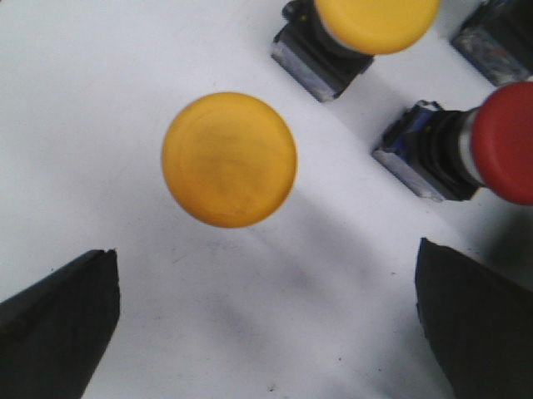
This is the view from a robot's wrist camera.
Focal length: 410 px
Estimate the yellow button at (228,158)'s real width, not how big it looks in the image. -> The yellow button at (228,158) has a width of 3.7 cm.
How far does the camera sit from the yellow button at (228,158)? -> The yellow button at (228,158) is at a depth of 11.1 cm.
